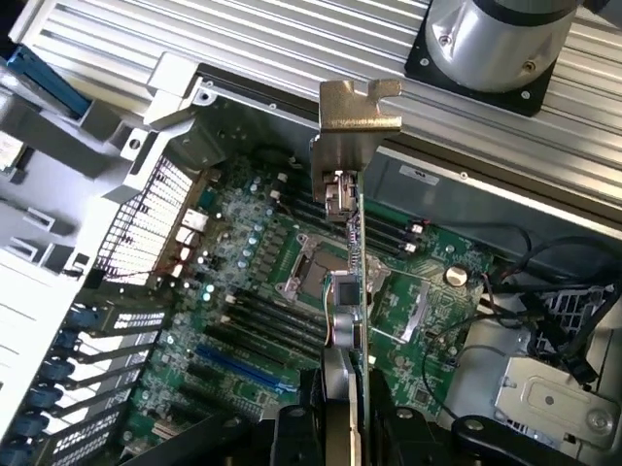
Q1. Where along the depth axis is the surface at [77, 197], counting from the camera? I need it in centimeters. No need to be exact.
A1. 44 cm

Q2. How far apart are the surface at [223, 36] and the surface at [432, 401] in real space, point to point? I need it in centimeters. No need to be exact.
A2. 48 cm

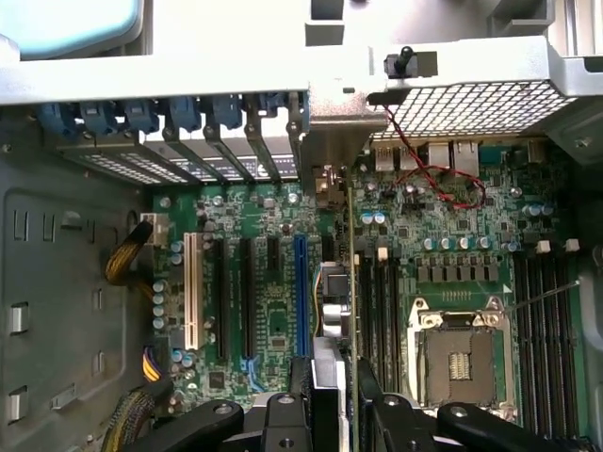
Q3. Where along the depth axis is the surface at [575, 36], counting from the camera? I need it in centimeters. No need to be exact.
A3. 31 cm

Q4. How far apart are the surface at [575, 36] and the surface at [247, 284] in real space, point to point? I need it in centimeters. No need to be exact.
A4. 34 cm

